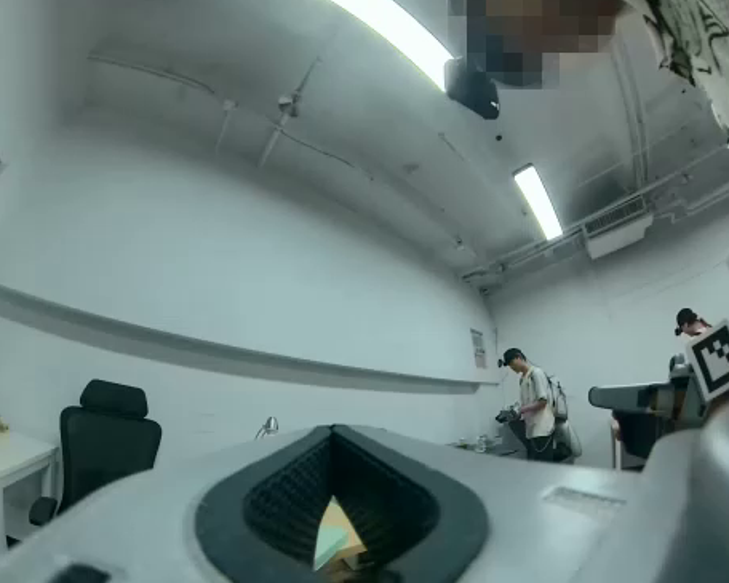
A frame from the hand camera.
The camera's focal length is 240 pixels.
the surface at 413,427 vs the surface at 338,313 closest: surface at 338,313
foreground pick, the surface at 366,256 vs the surface at 141,396: surface at 141,396
the surface at 120,420 → the surface at 210,115 length (feet): 7
distance the surface at 165,452 to the surface at 338,313 (feet): 5
distance from camera to the surface at 165,452 (feet): 3
the surface at 210,115 camera range (feet): 5
the surface at 141,396 distance from the surface at 413,427 (feet): 7
